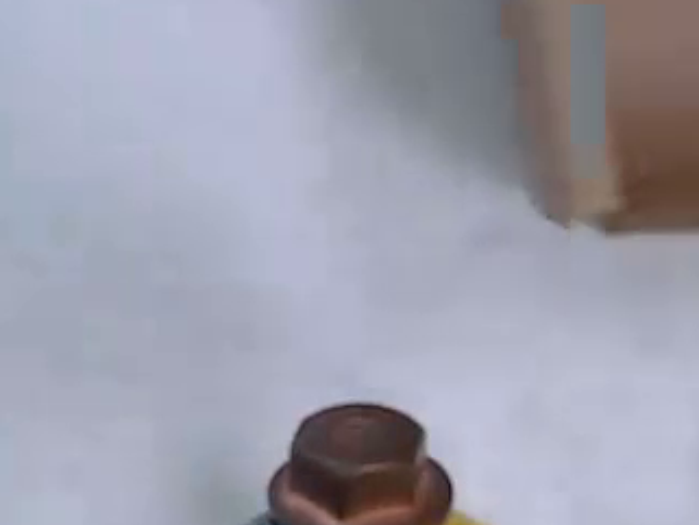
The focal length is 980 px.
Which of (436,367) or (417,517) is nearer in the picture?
(417,517)

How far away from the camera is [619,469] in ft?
0.557

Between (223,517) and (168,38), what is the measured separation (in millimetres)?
83

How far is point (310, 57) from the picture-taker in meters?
0.168

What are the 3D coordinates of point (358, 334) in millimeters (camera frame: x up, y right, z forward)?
(-13, 2, 171)

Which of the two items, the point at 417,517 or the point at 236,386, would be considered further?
the point at 236,386

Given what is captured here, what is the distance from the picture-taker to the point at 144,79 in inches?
6.69

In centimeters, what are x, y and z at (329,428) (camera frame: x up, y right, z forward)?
(-2.0, -0.2, 12.0)

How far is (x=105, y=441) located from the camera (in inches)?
6.92

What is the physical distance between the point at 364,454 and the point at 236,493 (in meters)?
0.067

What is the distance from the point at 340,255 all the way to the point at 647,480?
2.65 inches

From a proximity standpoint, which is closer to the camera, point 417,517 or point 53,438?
point 417,517

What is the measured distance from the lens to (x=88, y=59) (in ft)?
0.559

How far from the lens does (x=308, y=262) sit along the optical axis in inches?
6.72

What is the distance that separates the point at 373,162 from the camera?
16.8 centimetres

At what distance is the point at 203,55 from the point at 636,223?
77 millimetres

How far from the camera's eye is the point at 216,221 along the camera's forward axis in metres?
0.171

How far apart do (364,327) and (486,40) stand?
5.2 centimetres

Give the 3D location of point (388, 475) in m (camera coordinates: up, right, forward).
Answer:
(-0.025, 0.005, 0.113)

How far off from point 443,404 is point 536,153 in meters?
0.046

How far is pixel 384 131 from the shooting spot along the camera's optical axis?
16.8cm
